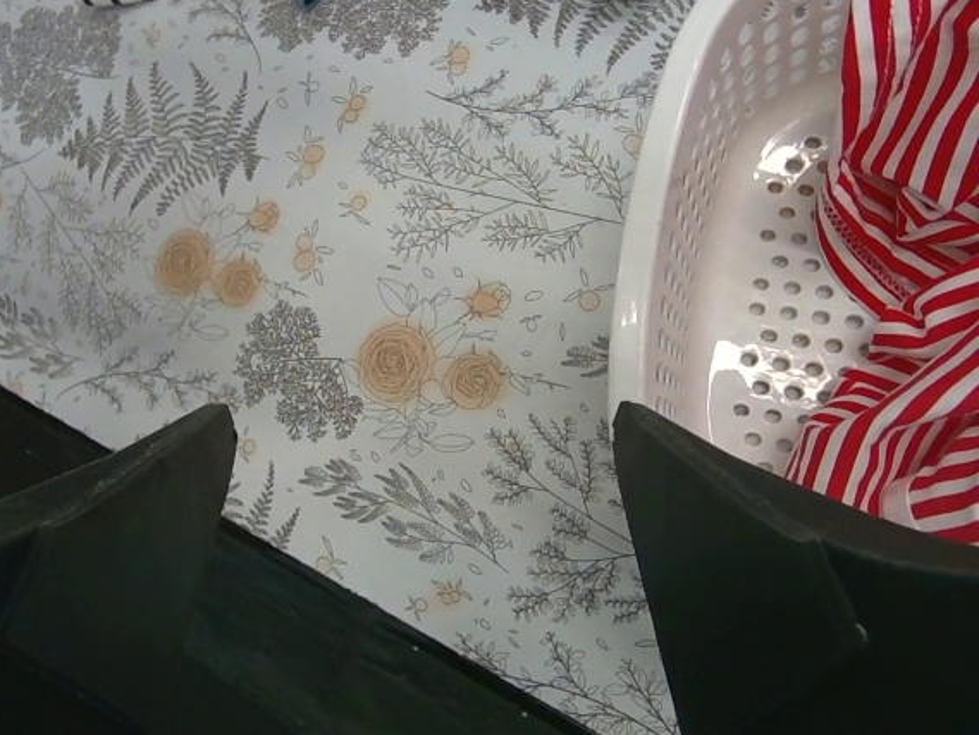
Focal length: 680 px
Operator: Which way, and how far, should the hand shift sideways to be centered on the red-and-white striped garment at x=911, y=172 (millimeters)? A rough figure will do.
Robot: 159 millimeters to the right
Operator: What's the remaining forward stroke to the red-and-white striped garment at x=911, y=172 (millimeters)? A rough figure will do.
Robot: 101 millimeters
